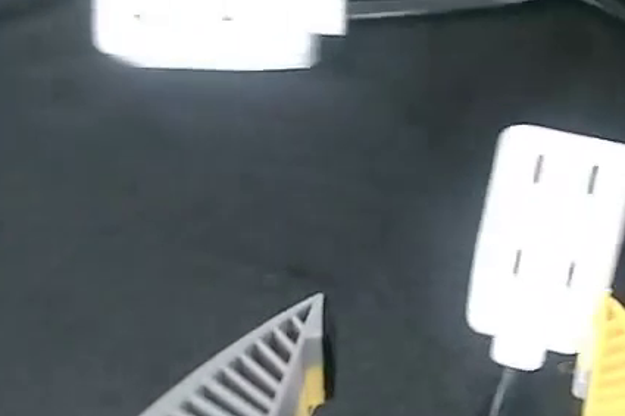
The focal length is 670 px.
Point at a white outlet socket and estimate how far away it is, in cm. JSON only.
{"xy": [553, 243], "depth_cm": 15.0}
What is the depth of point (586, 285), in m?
0.149
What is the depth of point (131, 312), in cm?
19.0
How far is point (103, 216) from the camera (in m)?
0.189
